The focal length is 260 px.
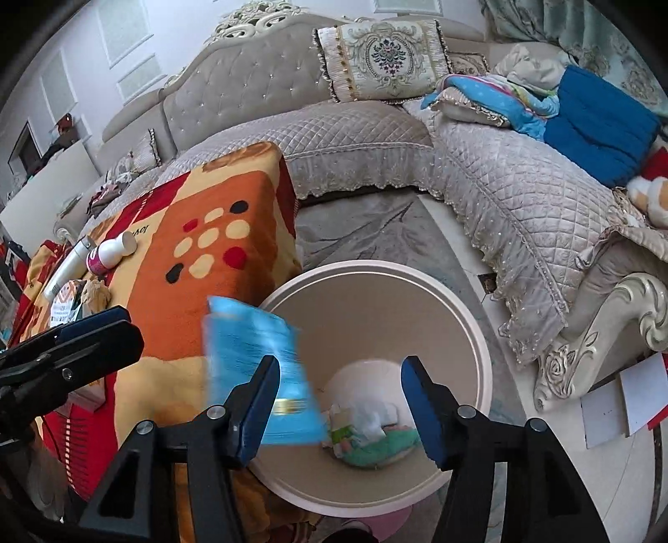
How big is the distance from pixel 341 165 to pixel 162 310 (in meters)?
0.945

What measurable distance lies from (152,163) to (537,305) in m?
2.095

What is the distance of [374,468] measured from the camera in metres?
0.331

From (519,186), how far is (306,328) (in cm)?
56.6

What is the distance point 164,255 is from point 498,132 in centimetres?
90.1

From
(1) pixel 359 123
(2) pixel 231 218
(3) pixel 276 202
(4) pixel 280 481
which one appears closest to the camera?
(4) pixel 280 481

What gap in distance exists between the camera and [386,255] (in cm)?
88.4

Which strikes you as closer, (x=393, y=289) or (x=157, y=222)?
(x=393, y=289)

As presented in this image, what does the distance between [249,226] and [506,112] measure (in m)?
0.846

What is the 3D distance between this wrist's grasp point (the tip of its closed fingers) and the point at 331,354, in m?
0.298

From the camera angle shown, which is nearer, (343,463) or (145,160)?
(343,463)

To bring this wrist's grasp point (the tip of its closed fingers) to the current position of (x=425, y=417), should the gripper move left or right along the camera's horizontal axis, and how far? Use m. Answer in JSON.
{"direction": "right", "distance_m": 0.031}

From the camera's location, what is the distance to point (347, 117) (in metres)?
0.866

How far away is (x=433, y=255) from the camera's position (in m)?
0.848

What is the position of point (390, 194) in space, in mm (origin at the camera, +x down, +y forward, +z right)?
(-470, 1097, 246)

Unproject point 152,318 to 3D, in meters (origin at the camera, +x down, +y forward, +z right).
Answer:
(0.023, 0.216, -0.189)

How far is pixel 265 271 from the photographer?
0.296 m

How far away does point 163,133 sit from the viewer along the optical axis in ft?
3.993

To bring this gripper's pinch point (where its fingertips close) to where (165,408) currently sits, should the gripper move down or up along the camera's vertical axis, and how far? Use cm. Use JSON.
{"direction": "down", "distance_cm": 5.0}

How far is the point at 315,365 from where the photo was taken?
16.07 inches

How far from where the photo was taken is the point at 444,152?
0.806m

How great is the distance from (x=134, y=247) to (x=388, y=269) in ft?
1.283

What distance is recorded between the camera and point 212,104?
1.096m

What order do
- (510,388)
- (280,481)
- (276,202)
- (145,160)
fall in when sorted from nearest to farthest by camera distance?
(280,481) < (276,202) < (510,388) < (145,160)

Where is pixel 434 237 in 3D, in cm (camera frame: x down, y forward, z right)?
(-22.3, 89.9, 36.7)

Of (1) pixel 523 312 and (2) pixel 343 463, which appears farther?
(1) pixel 523 312

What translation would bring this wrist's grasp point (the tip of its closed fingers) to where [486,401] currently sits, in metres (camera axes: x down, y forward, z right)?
(0.052, 0.051, 0.126)
